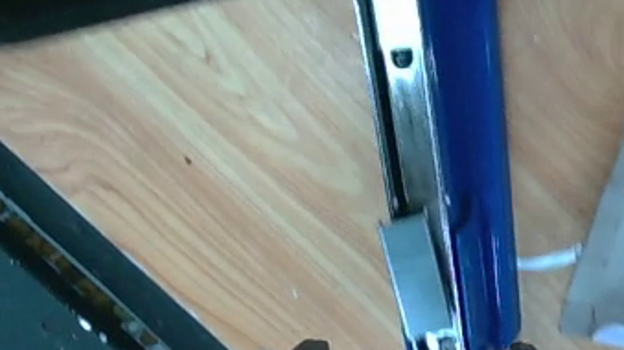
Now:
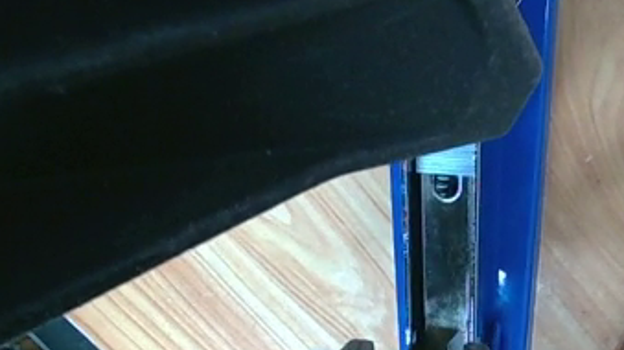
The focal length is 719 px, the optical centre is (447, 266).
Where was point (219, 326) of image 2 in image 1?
[250, 245]
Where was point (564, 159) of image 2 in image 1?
[515, 42]
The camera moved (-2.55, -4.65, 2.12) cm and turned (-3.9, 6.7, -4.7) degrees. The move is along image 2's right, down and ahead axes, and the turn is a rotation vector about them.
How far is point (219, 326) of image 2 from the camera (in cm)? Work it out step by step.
Match in image 1: (250, 245)
Lens distortion: small
With the camera's turn undone = (250, 245) rotated by (3.9, -6.7, 4.7) degrees = (160, 174)
Parallax in y = 174 - 326 = -152 px
Pixels from centre = 174 - 266 = -92 px
Depth = (focal length * move down - pixels from centre * move ahead) / parallax = (719 * (-4.65) - (-92) * 2.12) / (-152) = (-3343.35 - (-195.04)) / (-152) = -3148.31 / (-152) = 20.7 cm
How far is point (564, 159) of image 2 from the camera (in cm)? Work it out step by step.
Match in image 1: (515, 42)
Lens distortion: small
With the camera's turn undone = (515, 42) rotated by (3.9, -6.7, 4.7) degrees = (452, -8)
Parallax in y = -8 - 159 = -167 px
Pixels from centre = -8 - 266 = -274 px
Depth = (focal length * move down - pixels from centre * move ahead) / parallax = (719 * (-4.65) - (-274) * 2.12) / (-167) = (-3343.35 - (-580.88)) / (-167) = -2762.47 / (-167) = 16.5 cm
